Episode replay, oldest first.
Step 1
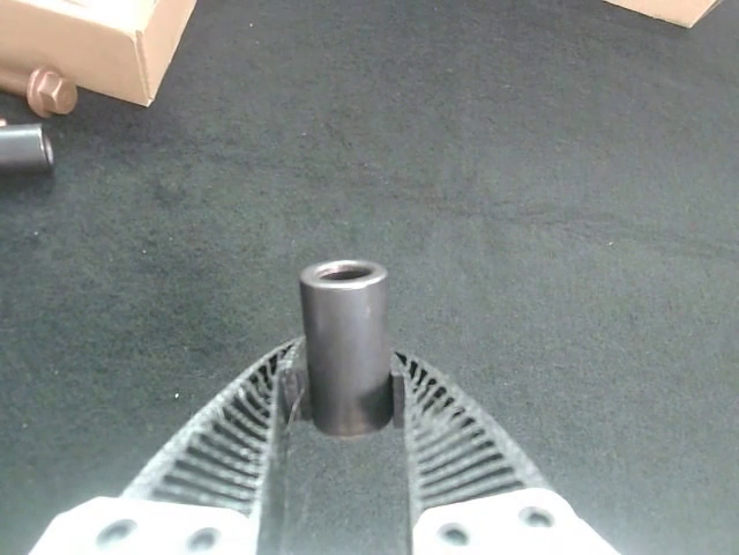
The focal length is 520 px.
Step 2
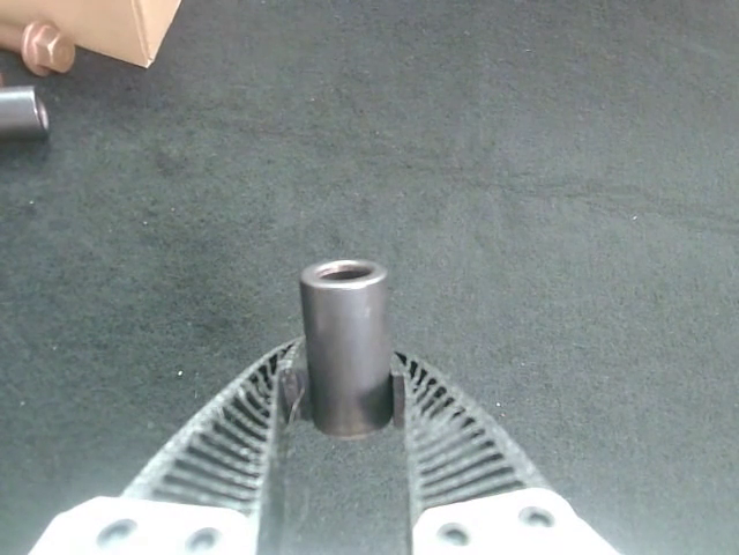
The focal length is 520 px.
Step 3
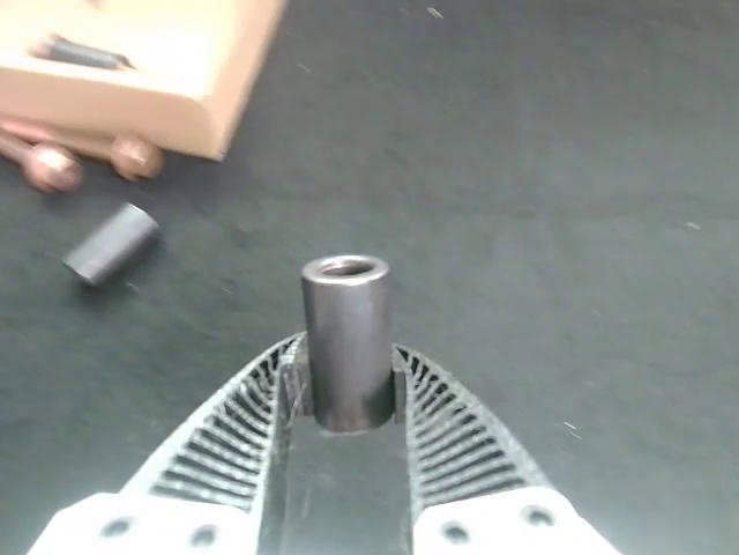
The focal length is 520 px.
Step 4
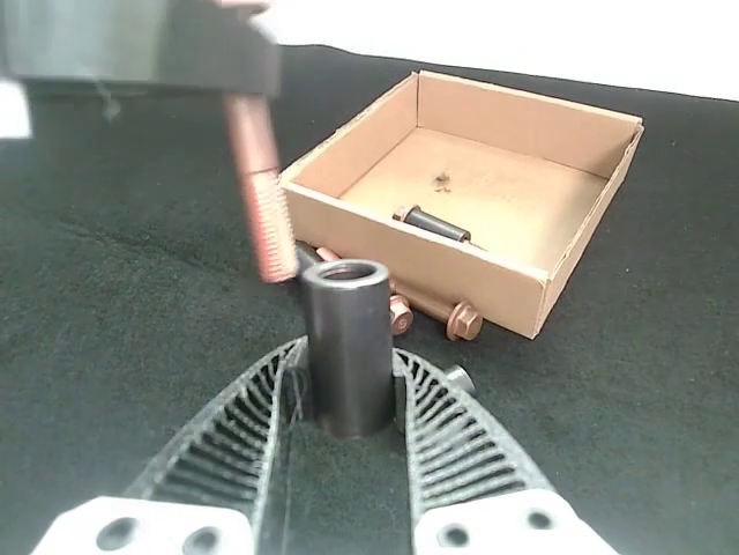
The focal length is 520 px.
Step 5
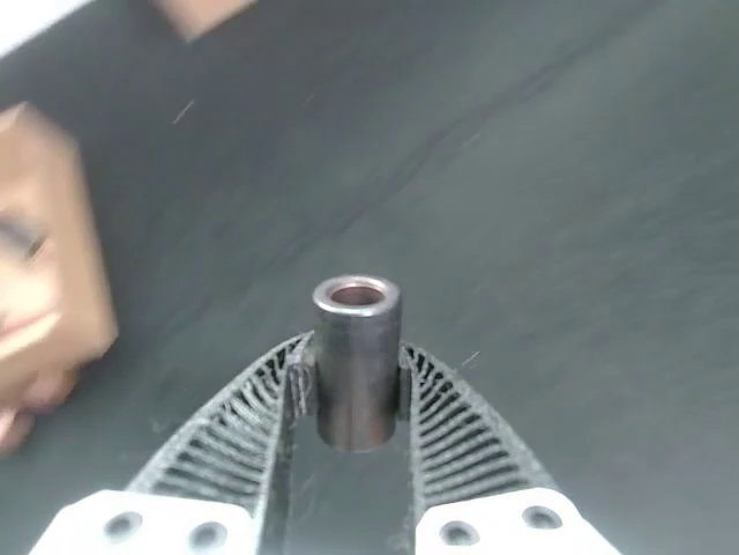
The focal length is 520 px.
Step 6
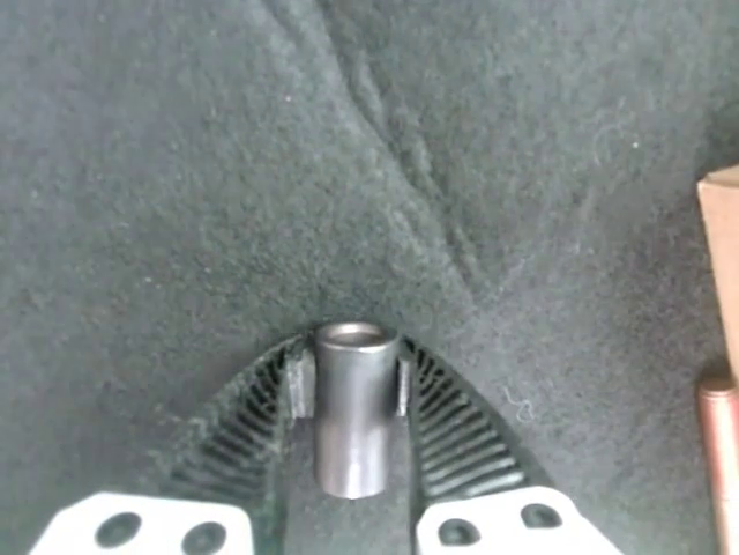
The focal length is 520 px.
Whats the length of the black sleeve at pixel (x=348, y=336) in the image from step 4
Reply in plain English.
About 39 mm, I think.

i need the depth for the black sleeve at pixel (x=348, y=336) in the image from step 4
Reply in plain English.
About 110 mm from the camera.

